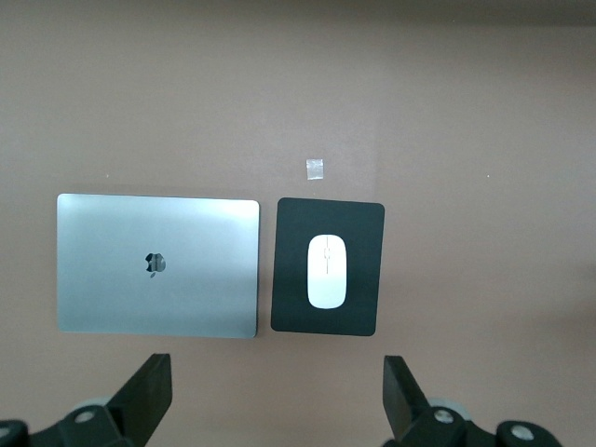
How far does the point at (x=352, y=291) lie from the point of view of this shot? In centimetres, please.
55.0 cm
Check whether the distance from the camera to the point at (x=124, y=229) exceeds 100 cm. (Y/N)
N
distance from camera to the point at (x=467, y=269)? In centimetres, please.
55.1 cm
Taking depth into account, what's the distance between the point at (x=512, y=372) and the point at (x=124, y=229)? In centimetres, please.
63.4 cm
Given 30 cm, is the point at (x=358, y=135) nearer the camera than that? (Y/N)
N
What is the distance between the camera and the point at (x=174, y=183)? In centimetres, please.
54.0 cm
